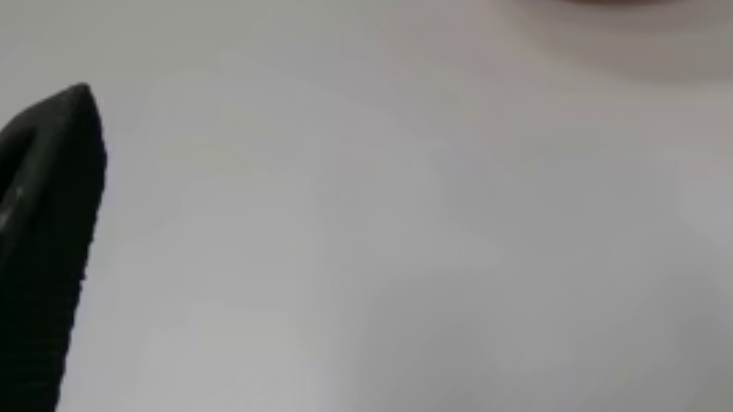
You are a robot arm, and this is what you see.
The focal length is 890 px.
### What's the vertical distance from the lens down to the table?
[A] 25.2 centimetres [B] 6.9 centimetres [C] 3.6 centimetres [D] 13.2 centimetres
[A] 25.2 centimetres

